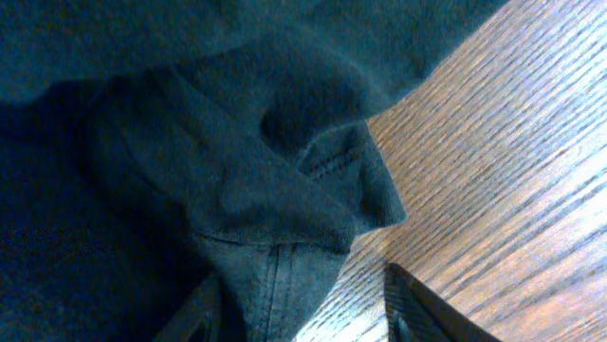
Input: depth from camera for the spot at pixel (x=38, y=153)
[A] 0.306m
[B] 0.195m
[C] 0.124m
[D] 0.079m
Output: [D] 0.079m
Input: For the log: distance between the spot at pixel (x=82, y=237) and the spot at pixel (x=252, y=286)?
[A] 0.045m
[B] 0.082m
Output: [A] 0.045m
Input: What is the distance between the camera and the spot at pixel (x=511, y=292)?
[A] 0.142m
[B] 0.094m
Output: [B] 0.094m
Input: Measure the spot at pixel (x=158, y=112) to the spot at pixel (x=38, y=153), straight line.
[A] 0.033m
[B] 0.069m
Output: [A] 0.033m
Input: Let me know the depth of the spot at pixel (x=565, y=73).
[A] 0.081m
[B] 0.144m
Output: [A] 0.081m
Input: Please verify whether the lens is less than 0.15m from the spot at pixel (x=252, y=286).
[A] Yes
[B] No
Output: [A] Yes
